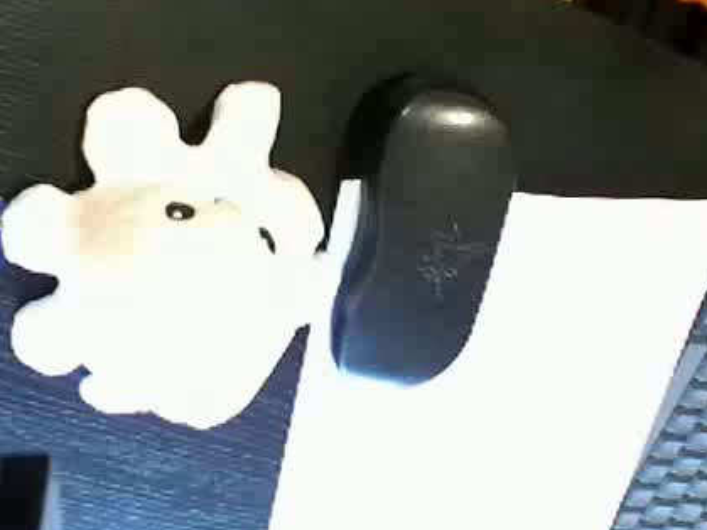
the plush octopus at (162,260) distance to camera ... 0.534 meters.
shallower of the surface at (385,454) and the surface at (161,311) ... The surface at (161,311).
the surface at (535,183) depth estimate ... 0.700 meters.
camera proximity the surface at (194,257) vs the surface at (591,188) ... The surface at (194,257).
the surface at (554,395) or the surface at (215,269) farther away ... The surface at (554,395).
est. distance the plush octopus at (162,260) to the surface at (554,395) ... 0.309 meters.
